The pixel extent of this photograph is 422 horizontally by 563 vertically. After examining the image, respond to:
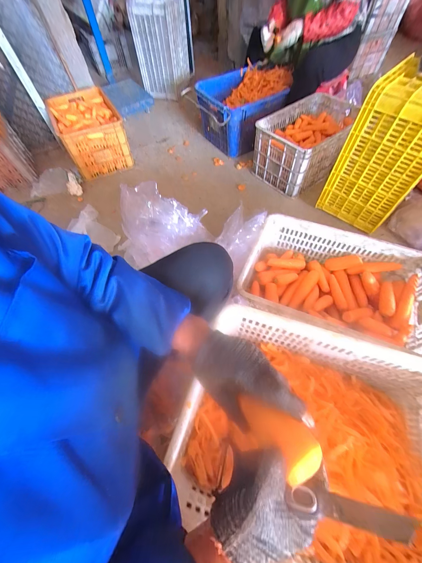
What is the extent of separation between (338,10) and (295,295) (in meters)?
1.342

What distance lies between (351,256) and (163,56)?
8.109ft

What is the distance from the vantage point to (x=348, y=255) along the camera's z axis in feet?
2.622

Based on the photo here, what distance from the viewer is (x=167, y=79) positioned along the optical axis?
1906mm

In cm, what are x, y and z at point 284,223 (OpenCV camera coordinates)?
(26.1, -20.9, 79.8)

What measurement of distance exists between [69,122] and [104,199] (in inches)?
19.14

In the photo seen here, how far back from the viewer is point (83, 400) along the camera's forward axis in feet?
0.703

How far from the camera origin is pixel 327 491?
0.762 feet

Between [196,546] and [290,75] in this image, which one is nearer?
[196,546]

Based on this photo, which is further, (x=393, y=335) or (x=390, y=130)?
(x=390, y=130)

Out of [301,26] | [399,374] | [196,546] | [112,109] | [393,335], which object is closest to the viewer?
[196,546]

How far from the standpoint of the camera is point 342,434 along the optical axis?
528mm

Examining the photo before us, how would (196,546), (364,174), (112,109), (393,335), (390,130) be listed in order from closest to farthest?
(196,546)
(393,335)
(390,130)
(364,174)
(112,109)

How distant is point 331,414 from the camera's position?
559mm

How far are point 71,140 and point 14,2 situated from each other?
37.56 inches

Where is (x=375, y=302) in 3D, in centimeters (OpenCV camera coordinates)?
(55.8, 7.0, 75.8)

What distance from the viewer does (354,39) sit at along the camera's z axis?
4.248 ft

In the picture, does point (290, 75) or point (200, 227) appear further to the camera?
point (290, 75)

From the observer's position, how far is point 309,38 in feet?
3.682

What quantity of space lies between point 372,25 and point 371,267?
1915 millimetres

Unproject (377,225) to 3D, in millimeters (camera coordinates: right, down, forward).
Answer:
(771, -258, 1035)

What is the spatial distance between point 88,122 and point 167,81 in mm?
971

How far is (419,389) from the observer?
1.986 feet
